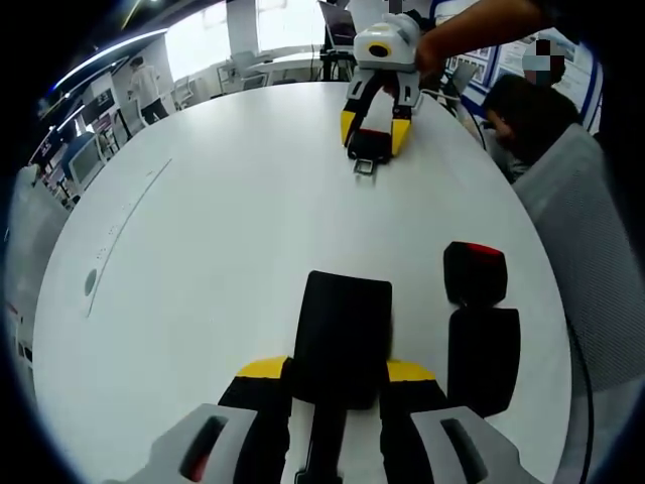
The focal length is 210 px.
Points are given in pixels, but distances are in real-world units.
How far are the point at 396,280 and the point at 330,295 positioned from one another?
0.062 m

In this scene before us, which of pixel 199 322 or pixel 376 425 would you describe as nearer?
pixel 376 425

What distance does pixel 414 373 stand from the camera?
82mm

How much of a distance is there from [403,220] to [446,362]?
4.89 inches

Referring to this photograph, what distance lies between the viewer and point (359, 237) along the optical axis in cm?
17.2

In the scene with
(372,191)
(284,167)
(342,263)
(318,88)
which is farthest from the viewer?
(318,88)

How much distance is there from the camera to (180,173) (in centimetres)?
23.7

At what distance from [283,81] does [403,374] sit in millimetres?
2482

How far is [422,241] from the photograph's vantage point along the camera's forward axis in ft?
0.558

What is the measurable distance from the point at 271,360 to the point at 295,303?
0.170 ft

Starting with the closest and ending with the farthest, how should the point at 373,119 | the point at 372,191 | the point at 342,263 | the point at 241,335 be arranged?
1. the point at 241,335
2. the point at 342,263
3. the point at 372,191
4. the point at 373,119

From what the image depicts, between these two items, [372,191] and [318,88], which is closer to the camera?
[372,191]

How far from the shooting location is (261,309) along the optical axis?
0.141 m

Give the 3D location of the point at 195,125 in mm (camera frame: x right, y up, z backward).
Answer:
(-319, 309, -350)

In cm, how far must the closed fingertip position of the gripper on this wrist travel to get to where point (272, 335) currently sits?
4.6

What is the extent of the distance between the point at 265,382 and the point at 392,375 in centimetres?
5.6

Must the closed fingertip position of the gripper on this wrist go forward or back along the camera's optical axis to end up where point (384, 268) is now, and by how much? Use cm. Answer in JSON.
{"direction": "forward", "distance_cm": 4.1}

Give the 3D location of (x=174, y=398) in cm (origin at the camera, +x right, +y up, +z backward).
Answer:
(-11.8, -10.6, -10.0)

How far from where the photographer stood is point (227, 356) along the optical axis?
0.123 metres

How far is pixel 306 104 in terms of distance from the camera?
0.349m

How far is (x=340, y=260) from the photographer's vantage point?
161 mm

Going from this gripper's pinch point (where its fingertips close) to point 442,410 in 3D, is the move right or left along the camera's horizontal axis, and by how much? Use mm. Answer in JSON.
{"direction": "right", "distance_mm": 34}

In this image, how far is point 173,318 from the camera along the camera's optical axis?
0.134 m

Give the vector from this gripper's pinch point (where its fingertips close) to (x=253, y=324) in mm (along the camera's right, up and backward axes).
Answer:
(-58, 13, -20)

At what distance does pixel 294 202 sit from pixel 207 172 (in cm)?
14.7

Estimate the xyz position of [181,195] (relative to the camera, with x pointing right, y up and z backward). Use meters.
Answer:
(-0.187, 0.078, -0.210)

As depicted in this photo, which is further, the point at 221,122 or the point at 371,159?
the point at 221,122
